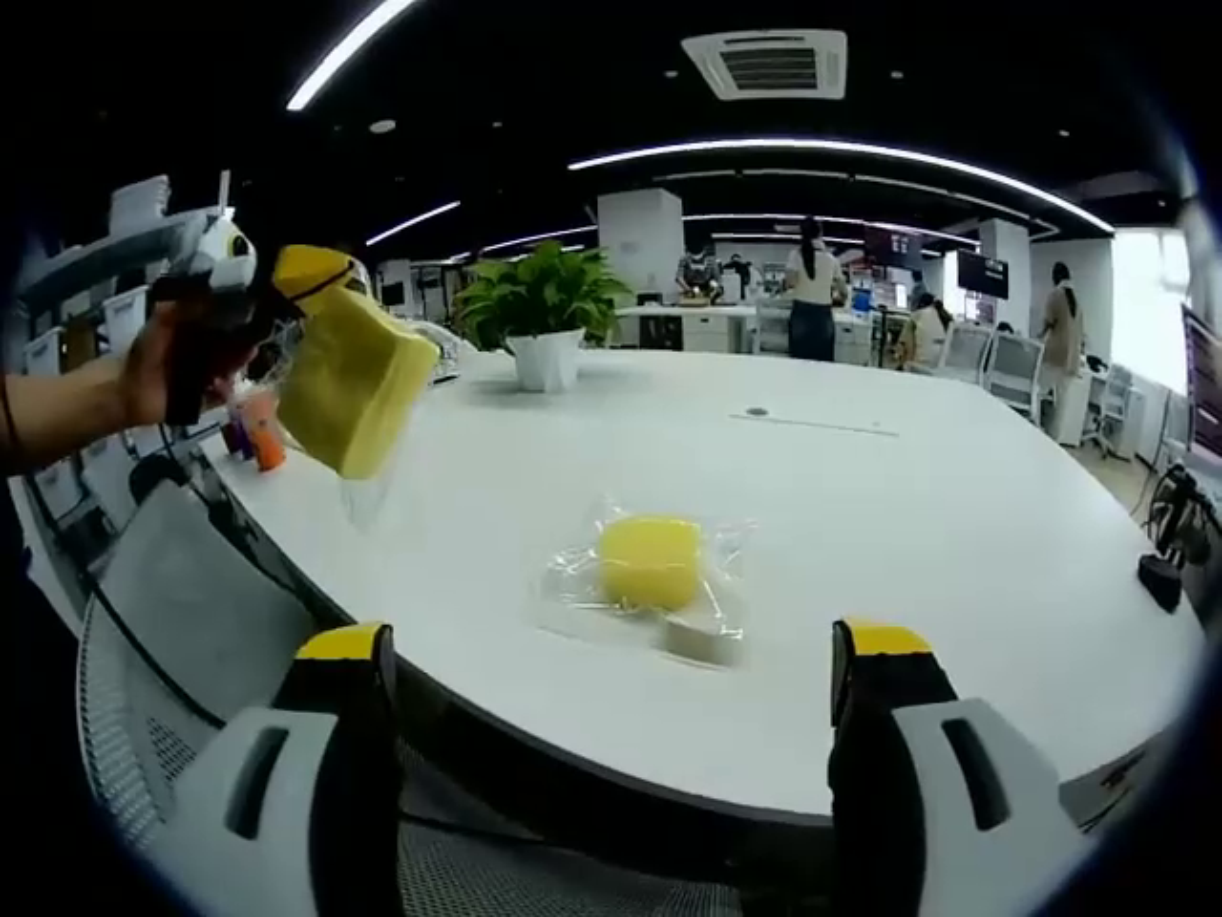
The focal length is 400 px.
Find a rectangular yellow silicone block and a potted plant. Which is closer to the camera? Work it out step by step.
Rectangular yellow silicone block: pixel (646, 553), depth ~ 27.2 cm
Potted plant: pixel (531, 306), depth ~ 76.6 cm
Comparison: 27.2 < 76.6
Closer: rectangular yellow silicone block
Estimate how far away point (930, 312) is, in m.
1.79
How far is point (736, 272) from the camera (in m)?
5.02
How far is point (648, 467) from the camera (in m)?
0.49
